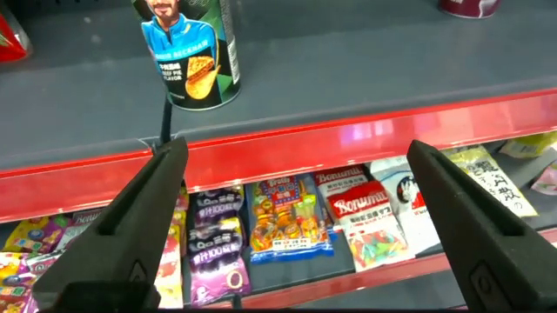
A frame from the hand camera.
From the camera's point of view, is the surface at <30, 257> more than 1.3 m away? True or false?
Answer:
False.
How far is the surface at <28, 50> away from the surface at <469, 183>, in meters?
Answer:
0.423 m.
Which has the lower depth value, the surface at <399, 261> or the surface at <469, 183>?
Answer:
The surface at <469, 183>.
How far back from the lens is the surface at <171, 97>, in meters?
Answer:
0.232 m.
